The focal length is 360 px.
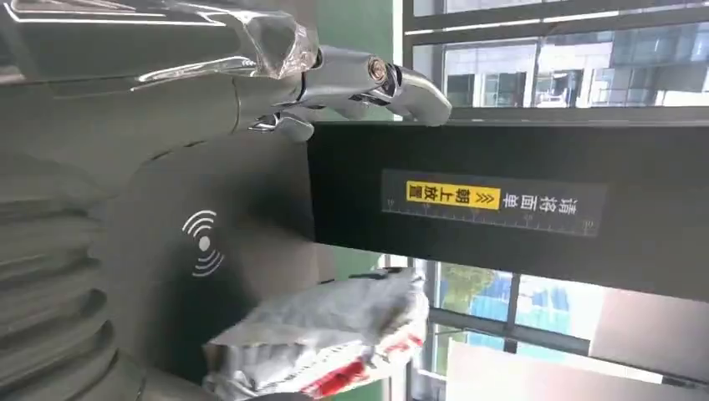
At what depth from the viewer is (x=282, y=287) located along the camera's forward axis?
373 millimetres
